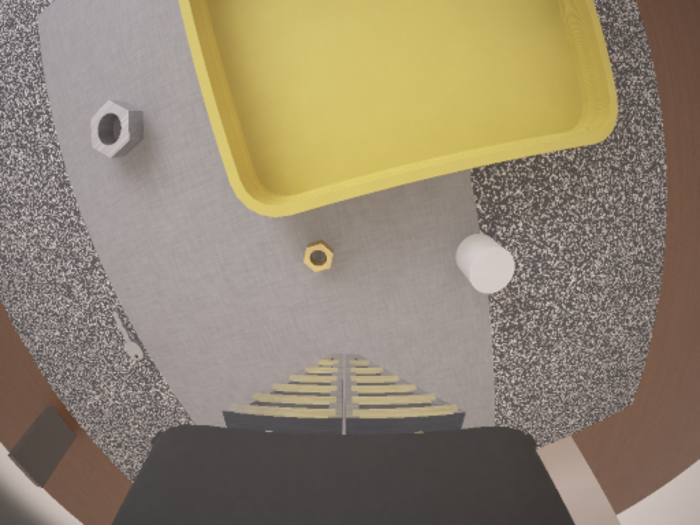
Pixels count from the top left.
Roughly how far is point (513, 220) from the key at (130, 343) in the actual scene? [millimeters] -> approximately 302mm
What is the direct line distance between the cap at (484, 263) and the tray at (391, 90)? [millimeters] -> approximately 110mm
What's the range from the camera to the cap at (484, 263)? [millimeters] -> approximately 182mm
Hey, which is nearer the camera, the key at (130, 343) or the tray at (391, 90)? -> the tray
